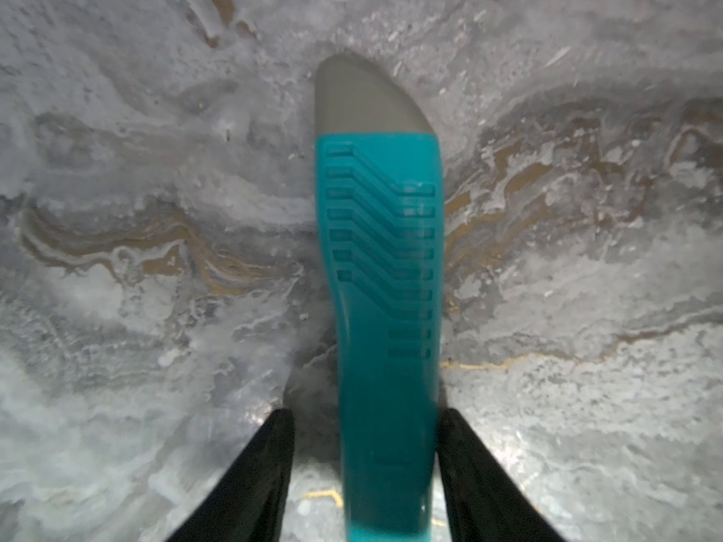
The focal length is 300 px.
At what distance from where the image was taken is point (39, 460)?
0.329 ft

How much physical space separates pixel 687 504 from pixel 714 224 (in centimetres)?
8.2

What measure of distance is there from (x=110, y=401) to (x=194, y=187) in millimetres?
68

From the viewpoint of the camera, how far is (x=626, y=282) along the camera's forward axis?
8.8 cm

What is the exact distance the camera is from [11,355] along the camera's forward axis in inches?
3.79

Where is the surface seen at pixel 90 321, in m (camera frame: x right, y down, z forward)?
(-0.082, 0.014, 0.094)

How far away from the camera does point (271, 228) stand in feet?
0.292

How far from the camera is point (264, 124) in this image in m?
0.086

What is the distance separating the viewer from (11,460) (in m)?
0.101

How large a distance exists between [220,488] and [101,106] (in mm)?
100

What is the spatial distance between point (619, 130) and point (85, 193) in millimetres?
155

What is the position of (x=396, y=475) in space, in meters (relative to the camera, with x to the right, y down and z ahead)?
(0.009, 0.049, 0.079)

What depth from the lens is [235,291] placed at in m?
0.091

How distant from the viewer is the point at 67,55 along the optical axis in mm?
85
